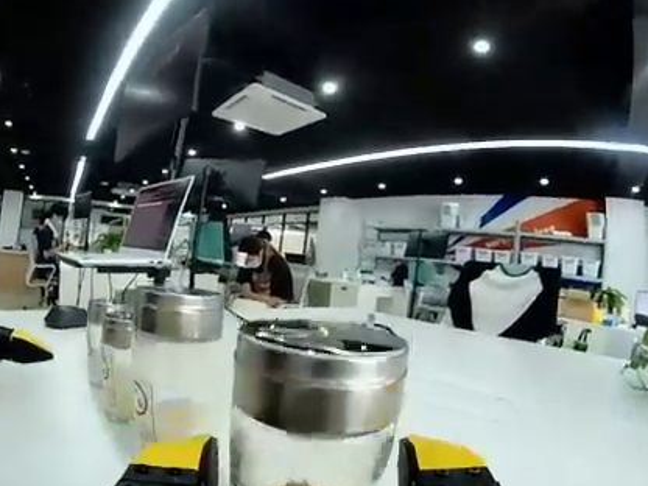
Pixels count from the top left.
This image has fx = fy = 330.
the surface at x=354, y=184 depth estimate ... 6308 mm
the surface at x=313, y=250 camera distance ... 6323 mm
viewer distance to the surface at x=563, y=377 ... 453 mm
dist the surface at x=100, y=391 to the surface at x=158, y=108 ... 820 mm
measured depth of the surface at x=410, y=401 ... 345 mm
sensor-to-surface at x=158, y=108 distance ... 807 mm
